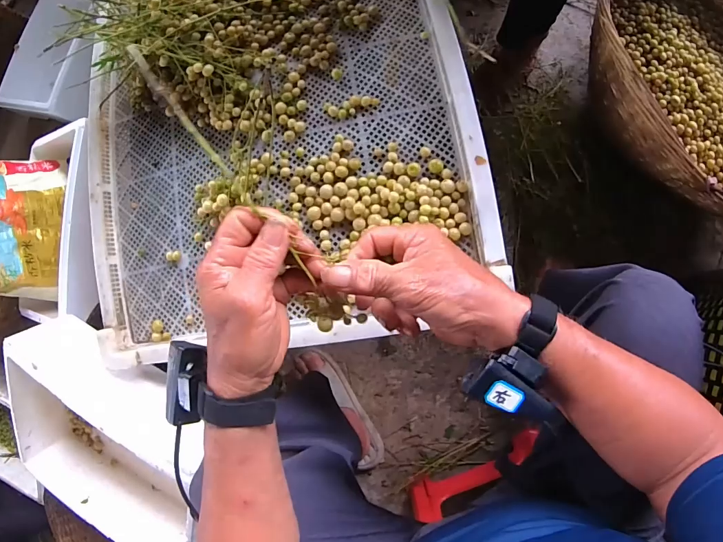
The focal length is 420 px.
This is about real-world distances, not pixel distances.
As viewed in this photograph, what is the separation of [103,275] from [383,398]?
588mm

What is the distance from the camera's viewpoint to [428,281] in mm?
294

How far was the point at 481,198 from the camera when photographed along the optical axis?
48.5 centimetres

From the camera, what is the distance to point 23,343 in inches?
20.64

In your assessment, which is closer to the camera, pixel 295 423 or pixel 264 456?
pixel 264 456

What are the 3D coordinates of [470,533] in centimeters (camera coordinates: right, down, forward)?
(10.6, 25.6, 34.5)

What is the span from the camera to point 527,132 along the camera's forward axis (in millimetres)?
685

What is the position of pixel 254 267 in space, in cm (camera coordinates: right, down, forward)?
(-7.3, -0.3, 28.4)

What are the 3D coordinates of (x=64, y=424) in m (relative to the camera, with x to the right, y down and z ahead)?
(-0.616, 0.308, 0.671)

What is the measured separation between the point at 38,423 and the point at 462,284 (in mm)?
850

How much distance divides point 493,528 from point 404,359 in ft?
1.70

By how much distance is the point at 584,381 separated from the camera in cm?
27.3

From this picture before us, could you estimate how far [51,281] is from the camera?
0.72 meters

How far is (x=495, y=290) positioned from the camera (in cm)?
29.4

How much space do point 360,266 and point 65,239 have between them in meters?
0.70

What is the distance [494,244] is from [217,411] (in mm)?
357

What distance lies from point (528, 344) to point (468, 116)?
31.9 cm

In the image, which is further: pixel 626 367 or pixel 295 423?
pixel 295 423

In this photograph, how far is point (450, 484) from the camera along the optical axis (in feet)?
2.50

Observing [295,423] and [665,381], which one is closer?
[665,381]

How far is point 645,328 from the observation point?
309mm
